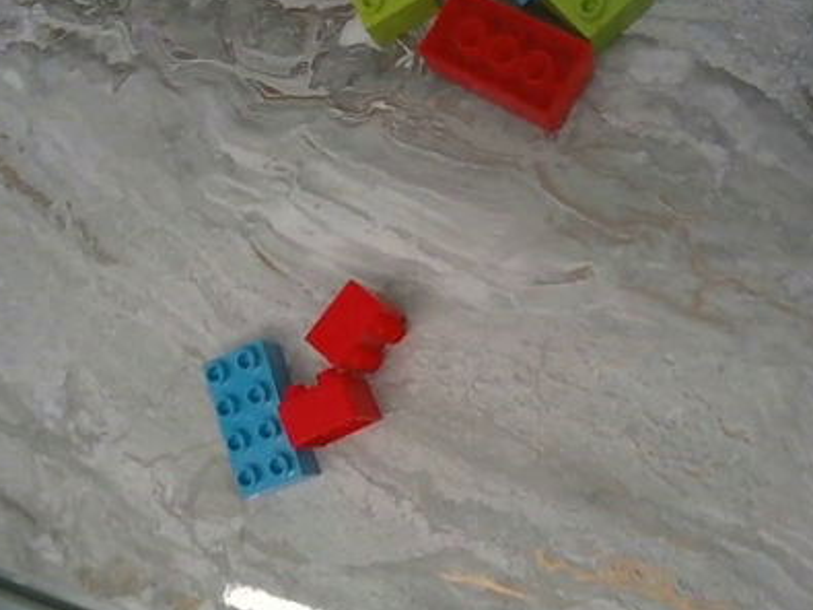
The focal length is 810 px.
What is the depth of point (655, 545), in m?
0.312
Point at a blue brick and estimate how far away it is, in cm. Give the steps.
Position in the image: (252, 376)
Edge pixels: (237, 349), (280, 487)
Size in the image = sqrt((280 - 237)**2 + (487 - 349)**2) = 145 px
Real size ~ 6.2 cm
Depth = focal length * real size / size in the image = 810 * 6.2 / 145 = 34.6 cm
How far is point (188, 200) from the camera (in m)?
0.389
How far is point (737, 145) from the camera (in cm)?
31.1
